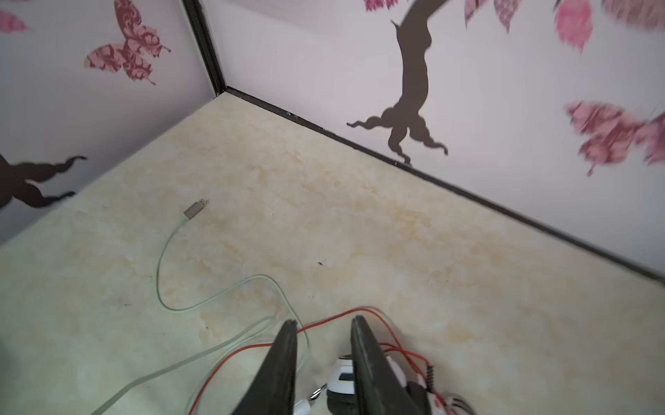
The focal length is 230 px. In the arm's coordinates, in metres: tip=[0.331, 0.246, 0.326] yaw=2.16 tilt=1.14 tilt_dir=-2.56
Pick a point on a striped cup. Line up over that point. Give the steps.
Striped cup: at (342, 377)
Going straight down, the gripper lands at: (317, 377)
Offset right in the picture: about 0.029 m
Offset up in the picture: about -0.005 m
Picture right, in the arm's axes = (cos(yaw), sin(yaw)) = (cos(2.16), sin(2.16)) = (-0.556, 0.831)
Picture up, in the arm's axes = (-sin(yaw), cos(yaw)) = (-0.831, -0.556)
Move = offset right * picture right + offset up * picture up = 0.029 * (-0.556, 0.831) + (-0.005) * (-0.831, -0.556) = (-0.012, 0.027) m
Target = tip + move = (0.331, 0.246) + (-0.012, 0.027) = (0.319, 0.273) m
Length of the move = sqrt((-0.012)^2 + 0.027^2) = 0.030 m
Already lined up (within 0.02 m)? 0.030 >= 0.02, so no
